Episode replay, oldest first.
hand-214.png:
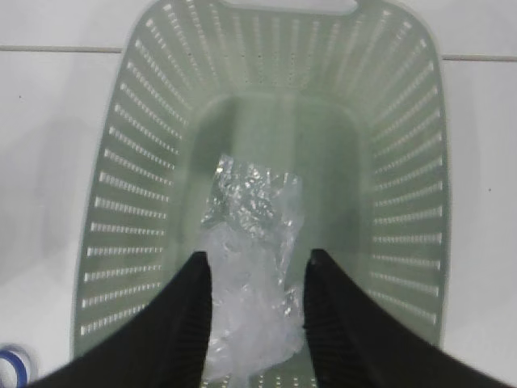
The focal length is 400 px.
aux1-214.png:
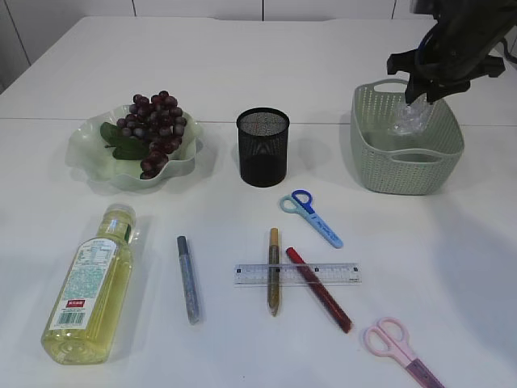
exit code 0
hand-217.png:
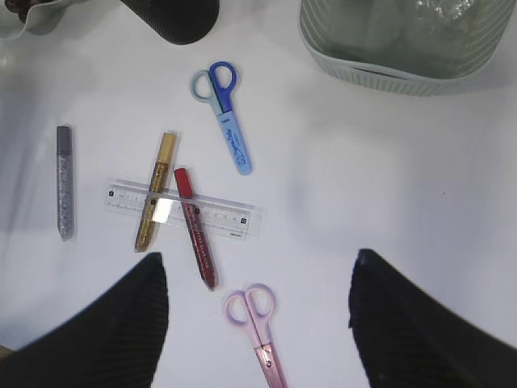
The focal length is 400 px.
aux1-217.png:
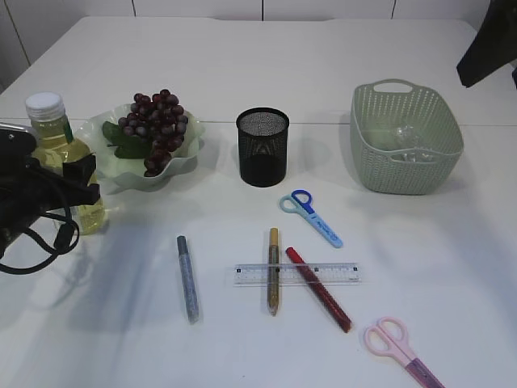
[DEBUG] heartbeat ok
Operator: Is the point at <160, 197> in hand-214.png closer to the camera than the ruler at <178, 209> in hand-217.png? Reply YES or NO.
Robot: YES
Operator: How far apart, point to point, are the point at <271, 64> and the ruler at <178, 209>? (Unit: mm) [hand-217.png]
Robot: 181
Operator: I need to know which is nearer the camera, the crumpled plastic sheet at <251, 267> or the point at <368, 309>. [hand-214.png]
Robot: point at <368, 309>
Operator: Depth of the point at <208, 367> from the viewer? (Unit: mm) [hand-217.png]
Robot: 403
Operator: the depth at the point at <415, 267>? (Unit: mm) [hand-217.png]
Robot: 364
